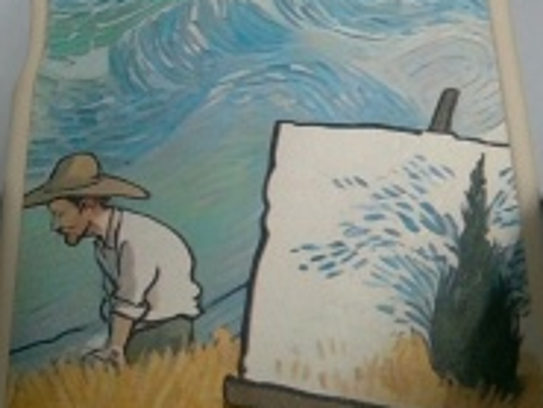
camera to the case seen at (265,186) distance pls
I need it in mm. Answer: 83
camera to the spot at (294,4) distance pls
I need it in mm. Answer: 90
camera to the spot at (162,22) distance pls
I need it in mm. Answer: 88
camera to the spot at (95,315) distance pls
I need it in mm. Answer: 77
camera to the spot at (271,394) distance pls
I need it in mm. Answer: 76
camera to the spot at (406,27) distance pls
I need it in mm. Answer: 90
